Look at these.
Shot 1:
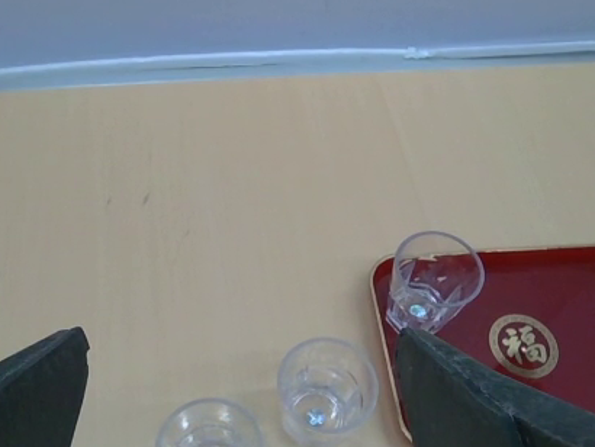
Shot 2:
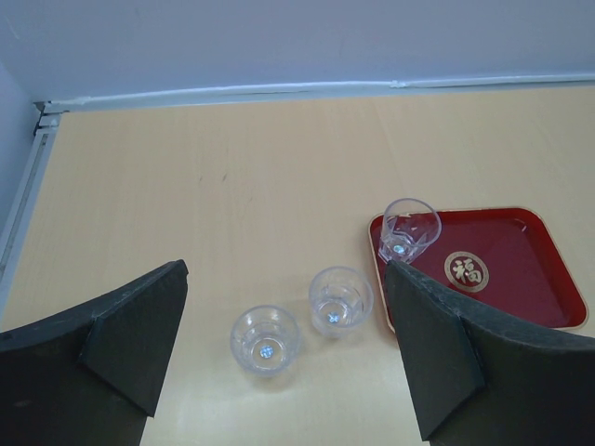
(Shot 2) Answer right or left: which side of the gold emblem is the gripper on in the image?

left

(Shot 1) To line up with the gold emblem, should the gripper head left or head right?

right

